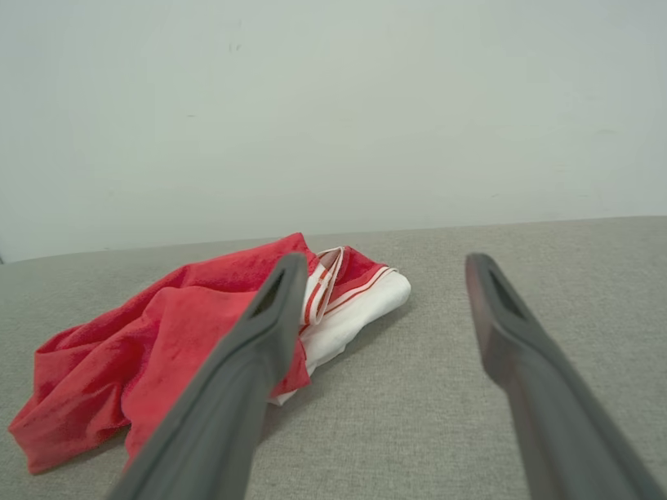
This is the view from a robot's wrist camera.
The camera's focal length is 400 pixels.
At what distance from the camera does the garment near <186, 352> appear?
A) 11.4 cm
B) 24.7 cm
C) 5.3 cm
B) 24.7 cm
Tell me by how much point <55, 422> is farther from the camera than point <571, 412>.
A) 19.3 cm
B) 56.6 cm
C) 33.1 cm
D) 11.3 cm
A) 19.3 cm
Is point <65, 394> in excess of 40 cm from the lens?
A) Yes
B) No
B) No
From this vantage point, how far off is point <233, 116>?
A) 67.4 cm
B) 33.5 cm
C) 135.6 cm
A) 67.4 cm
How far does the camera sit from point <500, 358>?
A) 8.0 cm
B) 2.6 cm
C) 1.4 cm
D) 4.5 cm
A) 8.0 cm
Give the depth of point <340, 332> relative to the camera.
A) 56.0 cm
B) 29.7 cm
B) 29.7 cm
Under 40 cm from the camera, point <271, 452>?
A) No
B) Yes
B) Yes
